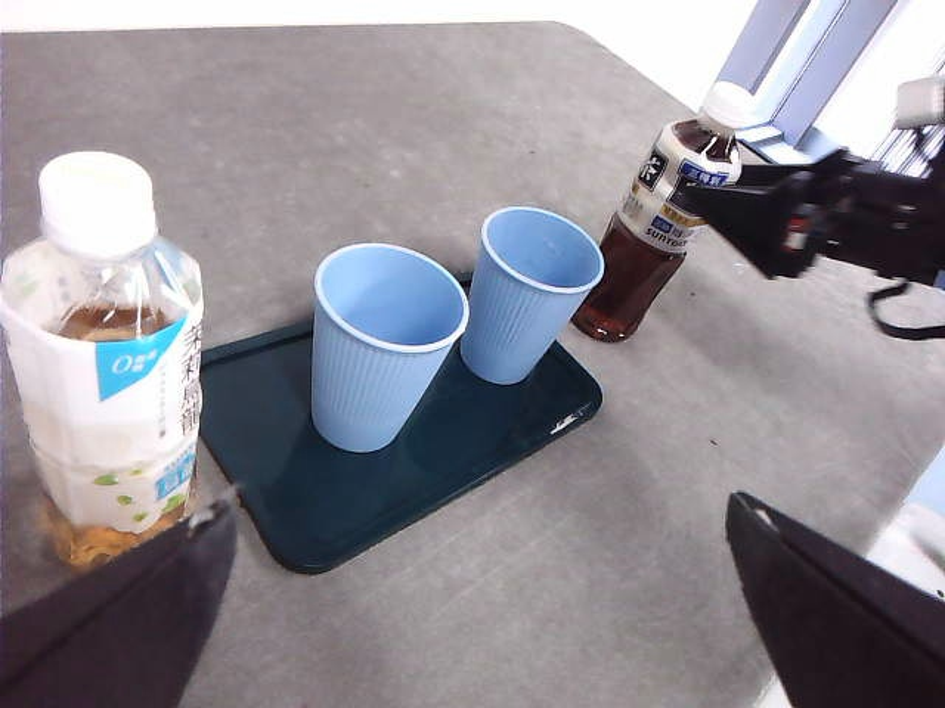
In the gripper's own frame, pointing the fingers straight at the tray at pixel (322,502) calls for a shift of 4 inches left and 6 inches down.
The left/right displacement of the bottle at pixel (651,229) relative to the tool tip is 5 inches right.
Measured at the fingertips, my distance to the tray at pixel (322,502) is 11 inches.
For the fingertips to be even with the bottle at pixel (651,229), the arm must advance 15 inches.
